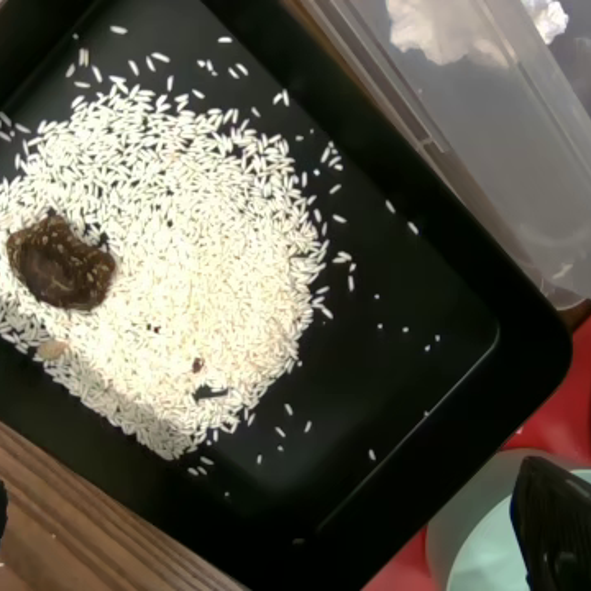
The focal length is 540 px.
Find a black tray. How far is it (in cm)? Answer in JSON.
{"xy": [320, 509], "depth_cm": 28.5}
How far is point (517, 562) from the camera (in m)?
0.313
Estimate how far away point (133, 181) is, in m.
0.229
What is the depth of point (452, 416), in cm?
27.4
